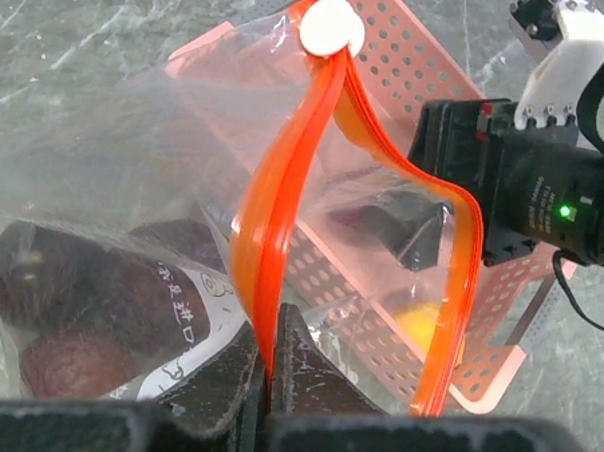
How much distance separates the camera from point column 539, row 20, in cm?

28.3 cm

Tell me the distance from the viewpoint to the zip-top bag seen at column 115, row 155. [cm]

35.2 cm

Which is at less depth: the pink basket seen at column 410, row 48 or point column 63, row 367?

point column 63, row 367

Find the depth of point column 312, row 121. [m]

0.129 m

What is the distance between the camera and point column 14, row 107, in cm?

35.1 cm

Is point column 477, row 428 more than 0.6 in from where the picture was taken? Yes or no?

yes

